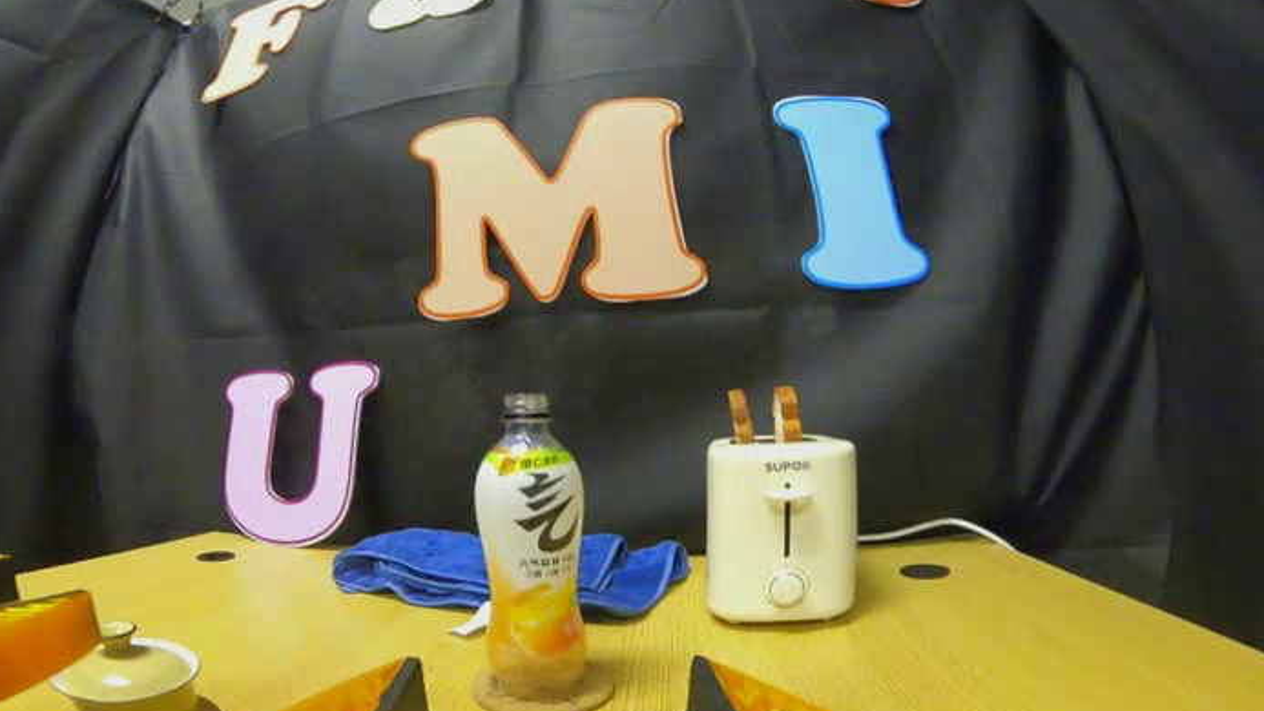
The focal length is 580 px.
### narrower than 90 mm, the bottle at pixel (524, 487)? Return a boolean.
true

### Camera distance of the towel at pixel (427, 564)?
555 mm

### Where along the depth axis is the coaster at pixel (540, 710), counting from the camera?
307 mm

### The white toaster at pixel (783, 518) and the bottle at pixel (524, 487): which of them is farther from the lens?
the white toaster

